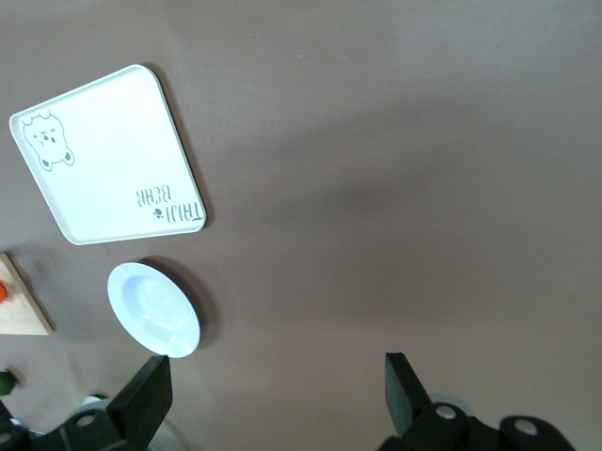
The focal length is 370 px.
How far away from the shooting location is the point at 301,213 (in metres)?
0.529

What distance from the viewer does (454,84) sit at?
1.282 ft

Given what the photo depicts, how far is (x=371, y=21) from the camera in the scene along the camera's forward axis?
1.303 ft

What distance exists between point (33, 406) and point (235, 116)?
53.69 inches

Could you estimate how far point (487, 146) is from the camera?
0.403 metres

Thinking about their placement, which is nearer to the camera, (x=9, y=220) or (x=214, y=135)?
(x=214, y=135)

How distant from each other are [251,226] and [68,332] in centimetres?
70.5

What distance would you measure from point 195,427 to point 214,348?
0.310 meters

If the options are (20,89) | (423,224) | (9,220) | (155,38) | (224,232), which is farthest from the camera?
(9,220)

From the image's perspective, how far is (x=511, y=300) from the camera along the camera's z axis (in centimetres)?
46.2

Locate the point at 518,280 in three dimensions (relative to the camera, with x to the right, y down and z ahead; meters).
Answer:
(0.267, 0.066, 0.448)

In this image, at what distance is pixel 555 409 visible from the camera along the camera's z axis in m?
0.497

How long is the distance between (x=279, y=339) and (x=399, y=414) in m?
0.544

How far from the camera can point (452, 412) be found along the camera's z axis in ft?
0.335

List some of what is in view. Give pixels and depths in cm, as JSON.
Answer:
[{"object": "plate", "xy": [152, 308], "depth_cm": 74.0}]

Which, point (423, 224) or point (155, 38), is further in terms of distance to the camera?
point (155, 38)

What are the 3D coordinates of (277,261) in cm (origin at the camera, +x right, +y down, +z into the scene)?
(-4.2, 5.5, 58.2)

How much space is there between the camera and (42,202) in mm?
757
